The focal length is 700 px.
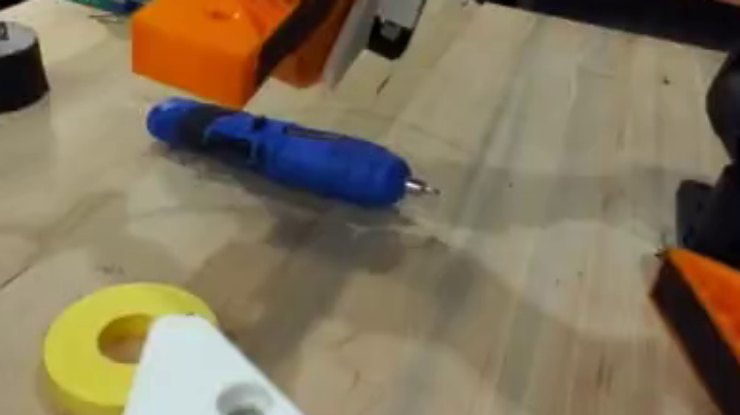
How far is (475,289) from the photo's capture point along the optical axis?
1.469 feet

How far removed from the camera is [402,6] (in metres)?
0.33

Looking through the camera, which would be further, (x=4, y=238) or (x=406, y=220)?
(x=406, y=220)

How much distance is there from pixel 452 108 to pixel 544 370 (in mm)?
331

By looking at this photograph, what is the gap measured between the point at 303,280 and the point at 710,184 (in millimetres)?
362

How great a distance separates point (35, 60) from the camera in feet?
1.86

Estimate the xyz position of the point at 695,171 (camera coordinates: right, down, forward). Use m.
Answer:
(0.280, -0.031, 0.619)

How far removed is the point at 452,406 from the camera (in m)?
0.36

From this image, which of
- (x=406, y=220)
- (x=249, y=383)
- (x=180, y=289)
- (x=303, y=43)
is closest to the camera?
(x=249, y=383)

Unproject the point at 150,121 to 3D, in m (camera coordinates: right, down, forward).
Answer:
(-0.168, -0.066, 0.527)

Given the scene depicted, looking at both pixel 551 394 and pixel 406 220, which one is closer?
pixel 551 394

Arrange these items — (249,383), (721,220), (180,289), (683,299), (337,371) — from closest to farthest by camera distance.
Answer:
(249,383)
(683,299)
(337,371)
(180,289)
(721,220)

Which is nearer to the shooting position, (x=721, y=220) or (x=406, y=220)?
(x=721, y=220)

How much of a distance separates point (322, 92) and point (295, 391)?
36.7 cm

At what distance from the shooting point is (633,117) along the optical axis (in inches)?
27.56

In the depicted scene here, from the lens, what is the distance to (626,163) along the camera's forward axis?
61.7 centimetres

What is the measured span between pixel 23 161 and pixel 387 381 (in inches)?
12.67

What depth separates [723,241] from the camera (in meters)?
0.45

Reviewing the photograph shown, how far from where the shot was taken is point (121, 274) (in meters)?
0.41

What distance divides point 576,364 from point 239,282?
0.20 meters

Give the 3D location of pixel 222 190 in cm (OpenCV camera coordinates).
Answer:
(-10.8, -1.3, 50.5)

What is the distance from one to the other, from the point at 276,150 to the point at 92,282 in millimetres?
159

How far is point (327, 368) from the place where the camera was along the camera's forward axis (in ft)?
1.23
